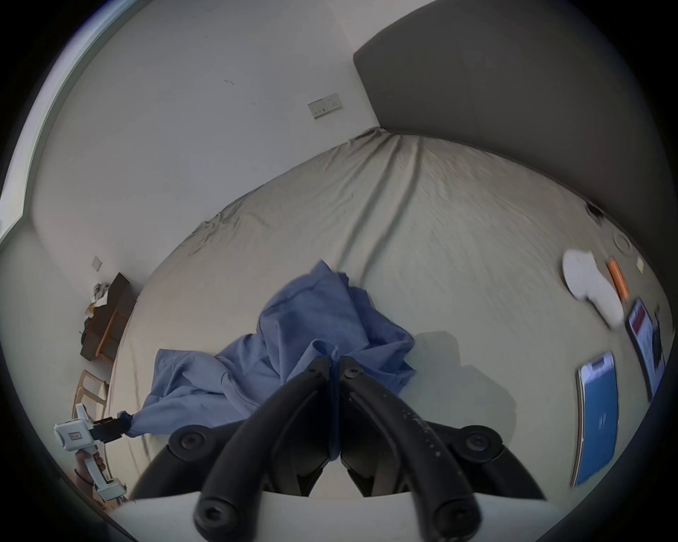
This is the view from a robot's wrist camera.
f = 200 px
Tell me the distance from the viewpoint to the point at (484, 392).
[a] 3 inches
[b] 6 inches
b
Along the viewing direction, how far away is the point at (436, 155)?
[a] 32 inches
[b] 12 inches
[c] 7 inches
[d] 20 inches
d
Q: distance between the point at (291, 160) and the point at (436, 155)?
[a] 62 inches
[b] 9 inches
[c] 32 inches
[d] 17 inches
c
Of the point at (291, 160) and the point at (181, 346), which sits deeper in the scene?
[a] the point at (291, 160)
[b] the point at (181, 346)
a
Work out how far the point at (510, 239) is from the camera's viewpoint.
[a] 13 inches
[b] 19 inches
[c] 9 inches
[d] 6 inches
c
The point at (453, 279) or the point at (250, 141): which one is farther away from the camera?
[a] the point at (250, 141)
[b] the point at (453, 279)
a
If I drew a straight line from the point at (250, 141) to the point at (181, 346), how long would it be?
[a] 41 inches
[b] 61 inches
a
